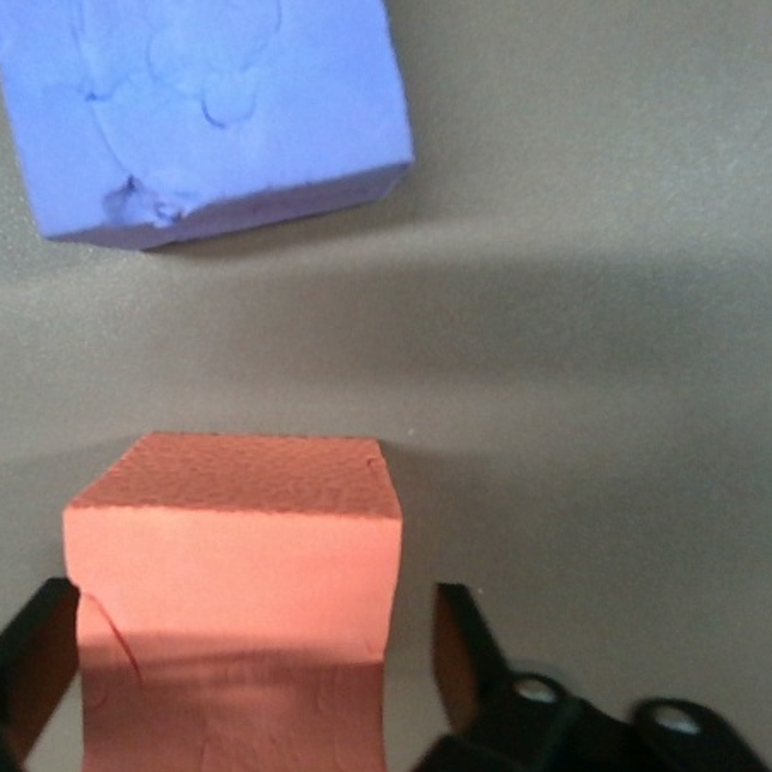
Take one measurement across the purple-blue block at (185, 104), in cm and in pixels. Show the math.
Real span ≈ 6.1 cm
Edge pixels: (5, 104), (405, 104)
Span in the image = 405 − 5 = 400 px
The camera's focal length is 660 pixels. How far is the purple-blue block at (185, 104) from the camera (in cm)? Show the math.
Depth = focal length × real span ÷ span in the image = 660 × 6.1 ÷ 400 = 10.1 cm
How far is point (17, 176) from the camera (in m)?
0.161
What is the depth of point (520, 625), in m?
0.176
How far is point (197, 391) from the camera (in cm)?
16.8
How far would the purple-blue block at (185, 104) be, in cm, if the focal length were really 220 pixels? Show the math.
Depth = focal length × real span ÷ span in the image = 220 × 6.1 ÷ 400 = 3.4 cm
